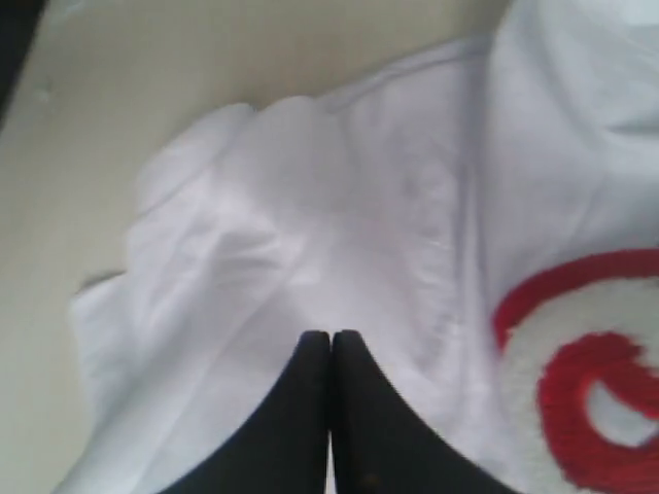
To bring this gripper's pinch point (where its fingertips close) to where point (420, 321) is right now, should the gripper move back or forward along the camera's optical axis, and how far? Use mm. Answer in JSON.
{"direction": "forward", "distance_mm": 75}

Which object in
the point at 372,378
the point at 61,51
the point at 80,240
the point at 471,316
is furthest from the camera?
the point at 61,51

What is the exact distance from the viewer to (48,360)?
0.232 metres

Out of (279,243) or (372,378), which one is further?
(279,243)

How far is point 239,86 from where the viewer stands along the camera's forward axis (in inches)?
11.71

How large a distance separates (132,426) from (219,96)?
183 millimetres

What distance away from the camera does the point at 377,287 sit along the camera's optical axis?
0.682ft

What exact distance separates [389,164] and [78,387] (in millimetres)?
170

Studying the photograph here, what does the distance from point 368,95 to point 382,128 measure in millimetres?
25

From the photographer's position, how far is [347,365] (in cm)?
9.7

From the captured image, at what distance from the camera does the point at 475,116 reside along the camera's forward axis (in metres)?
0.239

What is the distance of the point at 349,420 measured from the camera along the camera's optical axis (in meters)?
0.080

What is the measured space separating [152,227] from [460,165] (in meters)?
0.150

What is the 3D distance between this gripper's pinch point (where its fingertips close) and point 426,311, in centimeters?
8.5

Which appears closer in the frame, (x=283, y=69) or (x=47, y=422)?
(x=47, y=422)

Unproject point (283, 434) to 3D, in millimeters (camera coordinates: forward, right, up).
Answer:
(75, -6, -30)

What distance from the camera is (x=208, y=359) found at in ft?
0.681

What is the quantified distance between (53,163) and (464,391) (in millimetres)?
265

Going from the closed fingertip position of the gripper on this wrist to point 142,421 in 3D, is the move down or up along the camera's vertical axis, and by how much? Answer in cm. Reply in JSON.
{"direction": "down", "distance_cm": 4.2}

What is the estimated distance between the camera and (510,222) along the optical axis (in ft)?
0.671

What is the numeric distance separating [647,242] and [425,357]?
0.295 ft

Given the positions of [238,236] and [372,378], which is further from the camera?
[238,236]

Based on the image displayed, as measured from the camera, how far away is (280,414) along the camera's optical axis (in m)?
0.081

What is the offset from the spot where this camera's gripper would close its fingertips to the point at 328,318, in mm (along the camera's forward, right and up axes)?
(86, -1, -3)

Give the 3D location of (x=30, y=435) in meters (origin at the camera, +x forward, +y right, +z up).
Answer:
(0.216, -0.126, -0.088)

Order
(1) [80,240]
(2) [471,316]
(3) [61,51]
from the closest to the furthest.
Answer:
(2) [471,316], (1) [80,240], (3) [61,51]

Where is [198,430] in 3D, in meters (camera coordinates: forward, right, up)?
(0.194, -0.049, -0.077)
